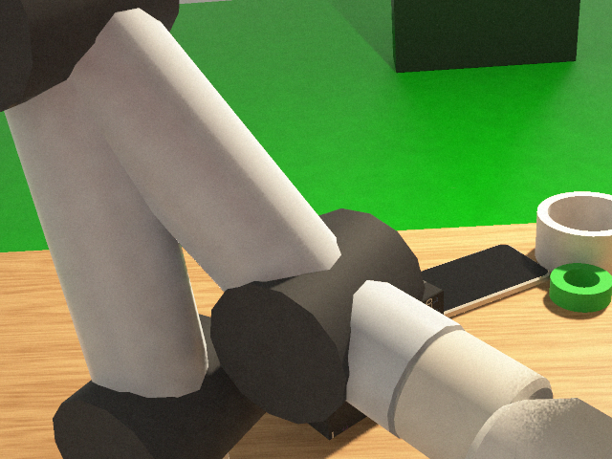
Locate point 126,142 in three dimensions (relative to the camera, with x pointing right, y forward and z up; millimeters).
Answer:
(-74, 342, 36)

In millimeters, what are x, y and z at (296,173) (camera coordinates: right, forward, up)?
(-29, 2634, 180)

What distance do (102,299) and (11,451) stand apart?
31.9cm

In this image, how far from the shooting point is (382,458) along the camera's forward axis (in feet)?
1.922

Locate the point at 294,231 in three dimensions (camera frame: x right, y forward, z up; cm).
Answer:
(-0.5, 37.1, -0.1)

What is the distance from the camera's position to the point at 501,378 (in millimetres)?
334

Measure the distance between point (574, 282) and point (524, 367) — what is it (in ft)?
1.453

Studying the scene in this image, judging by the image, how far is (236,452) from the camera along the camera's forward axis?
1.982ft

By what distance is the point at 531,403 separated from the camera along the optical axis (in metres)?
0.313

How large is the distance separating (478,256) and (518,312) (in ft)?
0.301

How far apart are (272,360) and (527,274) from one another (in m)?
0.447

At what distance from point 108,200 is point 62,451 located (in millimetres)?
150

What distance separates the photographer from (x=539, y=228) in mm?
788

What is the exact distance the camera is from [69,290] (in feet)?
1.236

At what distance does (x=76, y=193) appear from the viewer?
349mm

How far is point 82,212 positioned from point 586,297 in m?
0.504

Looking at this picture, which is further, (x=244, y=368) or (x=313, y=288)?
(x=244, y=368)

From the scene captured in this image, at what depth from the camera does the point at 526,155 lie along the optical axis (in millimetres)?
2613

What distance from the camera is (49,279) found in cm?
85.7
